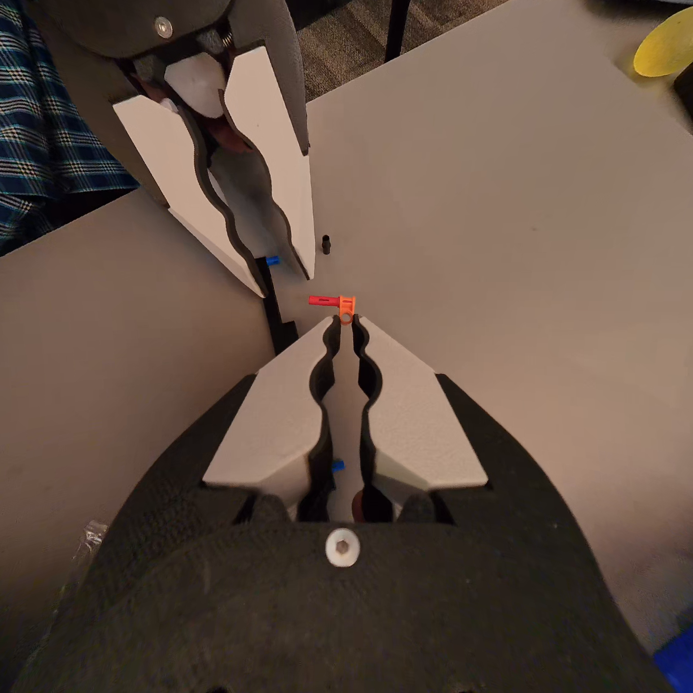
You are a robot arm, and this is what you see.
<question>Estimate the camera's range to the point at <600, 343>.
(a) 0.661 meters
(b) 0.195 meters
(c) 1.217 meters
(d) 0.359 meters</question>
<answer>(b) 0.195 meters</answer>
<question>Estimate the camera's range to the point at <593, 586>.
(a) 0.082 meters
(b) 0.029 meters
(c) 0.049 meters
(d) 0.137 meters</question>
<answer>(c) 0.049 meters</answer>
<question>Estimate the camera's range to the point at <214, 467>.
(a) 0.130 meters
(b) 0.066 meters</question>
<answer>(b) 0.066 meters</answer>
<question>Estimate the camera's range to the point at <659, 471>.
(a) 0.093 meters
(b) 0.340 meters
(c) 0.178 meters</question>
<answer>(c) 0.178 meters</answer>
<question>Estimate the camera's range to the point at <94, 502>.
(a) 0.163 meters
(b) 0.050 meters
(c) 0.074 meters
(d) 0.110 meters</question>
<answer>(a) 0.163 meters</answer>
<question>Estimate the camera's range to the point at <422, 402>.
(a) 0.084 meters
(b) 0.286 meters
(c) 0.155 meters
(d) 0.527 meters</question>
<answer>(a) 0.084 meters</answer>
